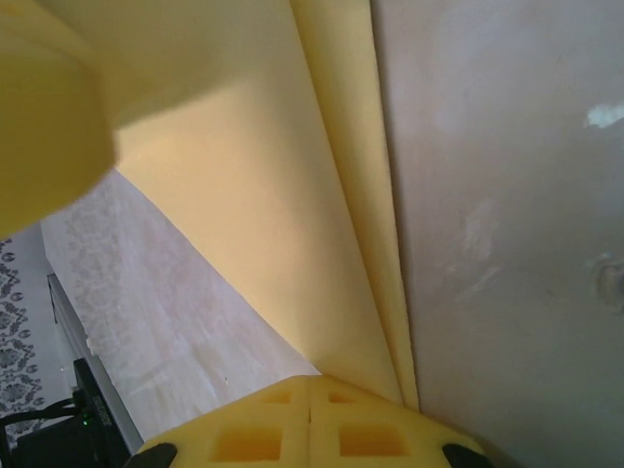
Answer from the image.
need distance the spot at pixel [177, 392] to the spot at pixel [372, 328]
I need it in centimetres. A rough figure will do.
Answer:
14 cm
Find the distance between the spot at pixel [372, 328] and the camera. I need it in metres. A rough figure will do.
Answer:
0.08 m
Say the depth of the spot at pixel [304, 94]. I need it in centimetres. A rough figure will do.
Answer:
8 cm
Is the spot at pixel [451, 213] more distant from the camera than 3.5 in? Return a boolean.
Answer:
False
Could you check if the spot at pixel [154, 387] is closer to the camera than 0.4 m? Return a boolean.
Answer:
True
